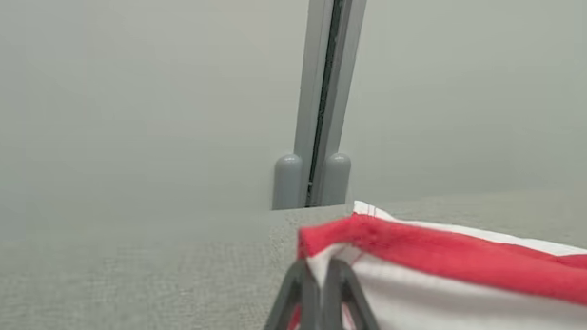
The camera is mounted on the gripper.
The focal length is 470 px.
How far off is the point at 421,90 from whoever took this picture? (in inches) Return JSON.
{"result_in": 26.6}

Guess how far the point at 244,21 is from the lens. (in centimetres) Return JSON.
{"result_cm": 56.4}

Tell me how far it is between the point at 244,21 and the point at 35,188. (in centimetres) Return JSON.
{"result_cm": 31.9}

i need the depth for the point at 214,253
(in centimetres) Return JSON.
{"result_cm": 29.4}

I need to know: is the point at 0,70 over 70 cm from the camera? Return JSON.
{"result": false}

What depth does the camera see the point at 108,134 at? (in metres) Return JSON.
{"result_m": 0.578}

